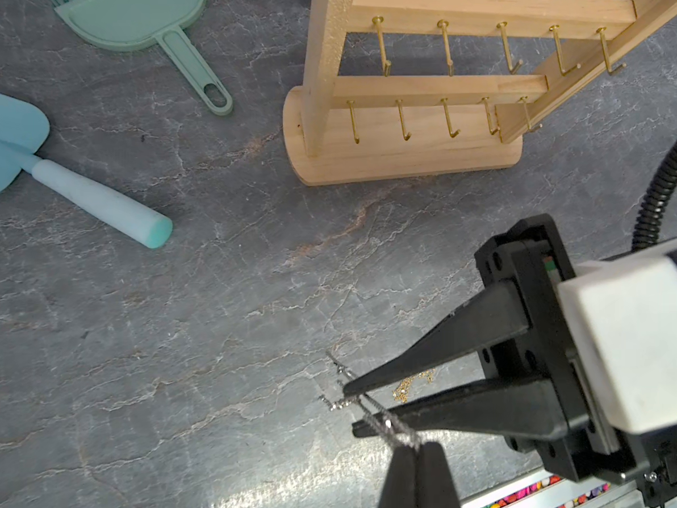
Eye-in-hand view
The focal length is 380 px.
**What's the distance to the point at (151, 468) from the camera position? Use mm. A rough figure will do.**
330 millimetres

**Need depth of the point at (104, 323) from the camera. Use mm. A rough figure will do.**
339 millimetres

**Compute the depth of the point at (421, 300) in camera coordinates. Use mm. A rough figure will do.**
372 millimetres

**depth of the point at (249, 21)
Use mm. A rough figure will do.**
385 millimetres

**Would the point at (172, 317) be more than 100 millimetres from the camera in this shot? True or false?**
true

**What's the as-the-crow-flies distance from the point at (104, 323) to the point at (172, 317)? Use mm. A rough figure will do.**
47 millimetres

